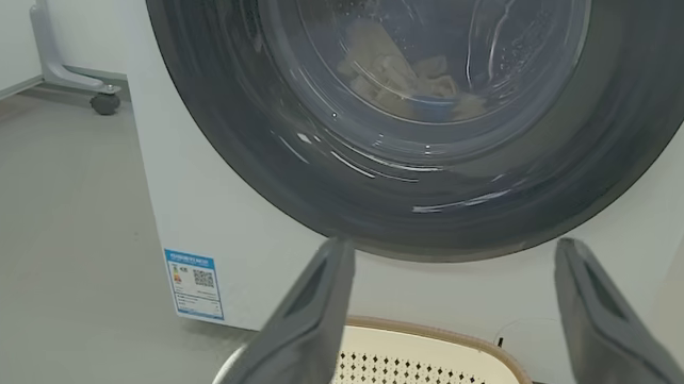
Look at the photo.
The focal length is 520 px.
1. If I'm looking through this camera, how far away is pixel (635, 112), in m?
approximately 0.385 metres
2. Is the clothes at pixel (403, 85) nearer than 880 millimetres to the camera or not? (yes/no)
yes
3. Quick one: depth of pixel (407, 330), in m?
approximately 0.580 metres
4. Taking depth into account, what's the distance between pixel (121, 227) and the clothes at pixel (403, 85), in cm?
approximately 68.0 centimetres
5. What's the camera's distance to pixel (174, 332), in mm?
approximately 790 millimetres
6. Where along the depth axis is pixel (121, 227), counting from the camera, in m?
approximately 1.016 metres
